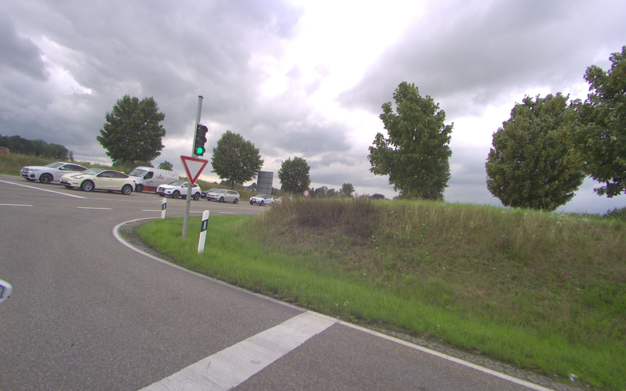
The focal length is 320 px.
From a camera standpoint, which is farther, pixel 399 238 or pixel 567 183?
pixel 567 183

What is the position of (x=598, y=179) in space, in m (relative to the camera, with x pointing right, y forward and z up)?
(13.08, 14.83, 1.11)

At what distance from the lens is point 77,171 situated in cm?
2410

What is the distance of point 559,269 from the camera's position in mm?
6448

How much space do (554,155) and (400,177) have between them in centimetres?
2180

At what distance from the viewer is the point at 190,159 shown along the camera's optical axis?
8.73 meters

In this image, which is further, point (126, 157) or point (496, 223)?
point (126, 157)

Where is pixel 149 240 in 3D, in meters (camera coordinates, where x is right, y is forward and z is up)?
(-4.11, 8.02, -0.88)

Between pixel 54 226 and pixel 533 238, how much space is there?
11.6 meters

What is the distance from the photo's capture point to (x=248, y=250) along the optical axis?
29.3 feet

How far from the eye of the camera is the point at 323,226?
10.0 metres

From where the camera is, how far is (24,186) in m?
17.2

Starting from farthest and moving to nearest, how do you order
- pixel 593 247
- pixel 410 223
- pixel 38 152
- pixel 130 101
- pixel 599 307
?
pixel 130 101
pixel 38 152
pixel 410 223
pixel 593 247
pixel 599 307

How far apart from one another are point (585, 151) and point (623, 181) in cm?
205

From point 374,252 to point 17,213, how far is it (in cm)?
1026

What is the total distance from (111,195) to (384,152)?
688 inches

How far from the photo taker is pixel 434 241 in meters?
8.08

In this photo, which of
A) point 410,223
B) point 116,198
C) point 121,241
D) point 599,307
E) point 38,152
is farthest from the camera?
point 38,152

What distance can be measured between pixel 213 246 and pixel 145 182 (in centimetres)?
2519

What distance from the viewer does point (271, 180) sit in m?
59.7

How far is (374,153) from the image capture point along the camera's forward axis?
679 inches

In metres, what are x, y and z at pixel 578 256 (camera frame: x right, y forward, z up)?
(5.39, 6.56, -1.04)

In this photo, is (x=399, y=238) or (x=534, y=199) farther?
(x=534, y=199)
